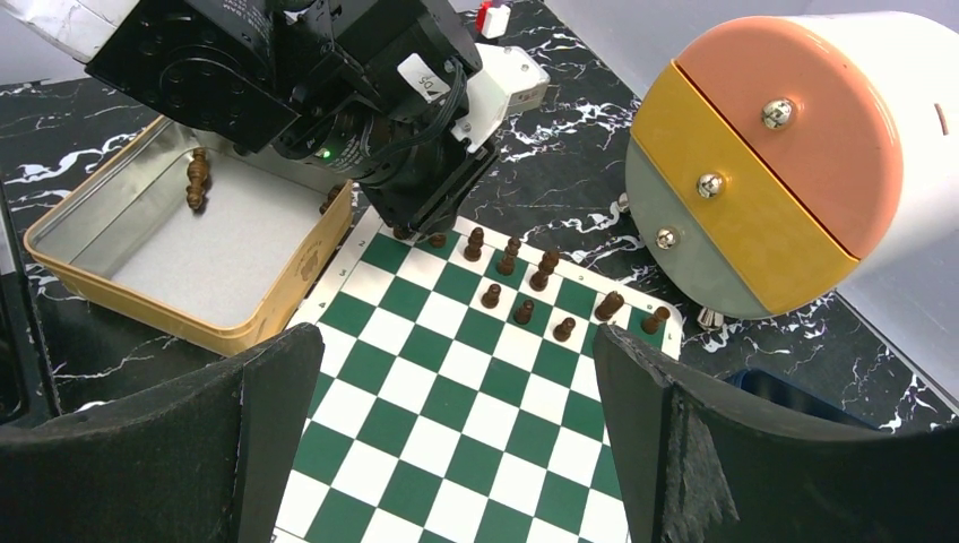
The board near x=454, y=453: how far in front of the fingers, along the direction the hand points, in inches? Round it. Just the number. 2
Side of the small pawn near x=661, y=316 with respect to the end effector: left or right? right
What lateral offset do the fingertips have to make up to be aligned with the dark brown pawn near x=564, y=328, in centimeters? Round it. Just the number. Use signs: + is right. +9
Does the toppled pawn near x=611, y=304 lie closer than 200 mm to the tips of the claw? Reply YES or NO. NO
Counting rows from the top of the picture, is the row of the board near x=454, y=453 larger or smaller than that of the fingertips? larger
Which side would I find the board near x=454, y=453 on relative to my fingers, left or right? left
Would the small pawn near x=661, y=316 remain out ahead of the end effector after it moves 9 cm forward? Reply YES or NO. YES
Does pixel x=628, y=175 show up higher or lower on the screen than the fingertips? higher
